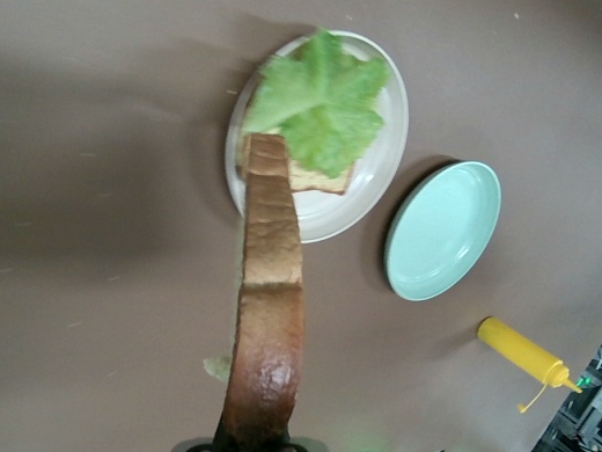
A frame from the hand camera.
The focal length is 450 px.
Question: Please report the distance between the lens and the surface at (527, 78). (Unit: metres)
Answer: 0.589 m.

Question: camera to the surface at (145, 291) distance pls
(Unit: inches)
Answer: 16.3 in.

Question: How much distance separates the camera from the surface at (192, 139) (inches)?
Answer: 15.0 in.

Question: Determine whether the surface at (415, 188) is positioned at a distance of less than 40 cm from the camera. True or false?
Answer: False.

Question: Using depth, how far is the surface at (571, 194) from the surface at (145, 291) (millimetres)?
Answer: 728 mm.

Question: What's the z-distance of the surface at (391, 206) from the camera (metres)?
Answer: 0.554 m.

